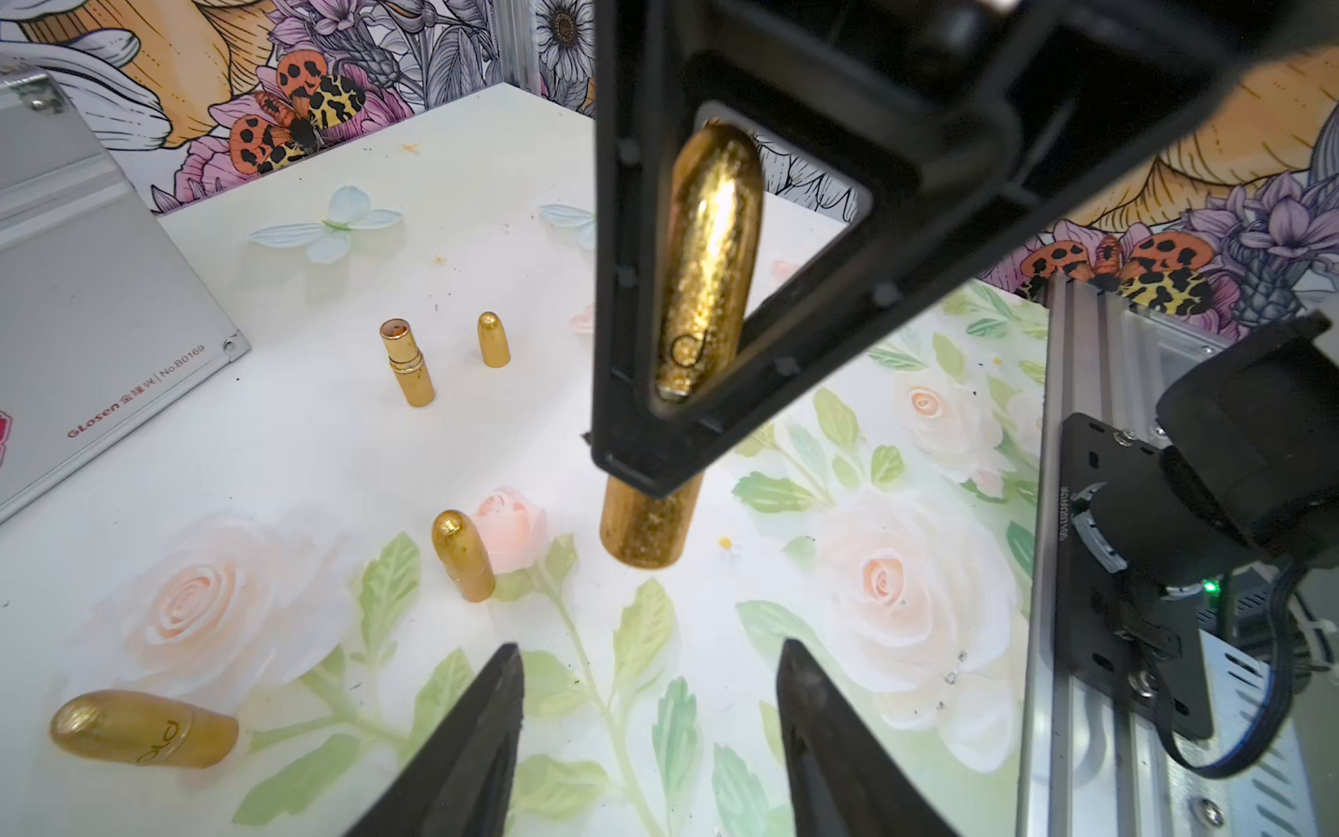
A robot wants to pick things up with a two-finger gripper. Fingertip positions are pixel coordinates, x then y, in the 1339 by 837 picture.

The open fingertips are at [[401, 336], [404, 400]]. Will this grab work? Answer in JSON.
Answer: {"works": true}

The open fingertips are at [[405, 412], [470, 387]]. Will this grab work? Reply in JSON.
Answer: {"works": false, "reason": "misses"}

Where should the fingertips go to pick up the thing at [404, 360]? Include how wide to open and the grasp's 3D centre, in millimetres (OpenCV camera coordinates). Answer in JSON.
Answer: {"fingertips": [[376, 377], [440, 355]], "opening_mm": 39, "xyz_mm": [-159, -23, 304]}

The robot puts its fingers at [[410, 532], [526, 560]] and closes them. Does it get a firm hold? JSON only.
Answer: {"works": true}

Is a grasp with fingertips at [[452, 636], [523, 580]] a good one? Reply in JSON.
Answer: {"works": false, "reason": "misses"}

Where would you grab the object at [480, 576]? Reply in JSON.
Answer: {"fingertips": [[424, 573], [496, 530]]}

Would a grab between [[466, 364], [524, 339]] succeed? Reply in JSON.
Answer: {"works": true}

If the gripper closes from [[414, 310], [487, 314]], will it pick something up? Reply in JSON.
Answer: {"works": false, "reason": "misses"}

